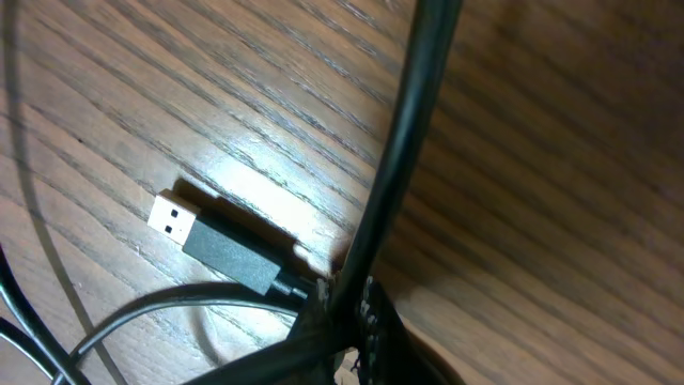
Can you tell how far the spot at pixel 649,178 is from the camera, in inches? 3.1 inches.
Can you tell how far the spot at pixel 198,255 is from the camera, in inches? 4.0 inches.
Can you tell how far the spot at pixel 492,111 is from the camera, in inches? 3.1 inches.
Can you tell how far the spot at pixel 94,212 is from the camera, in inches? 4.2 inches.
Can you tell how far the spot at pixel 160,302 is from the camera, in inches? 4.6 inches.
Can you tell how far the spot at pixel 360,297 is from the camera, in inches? 3.4 inches.
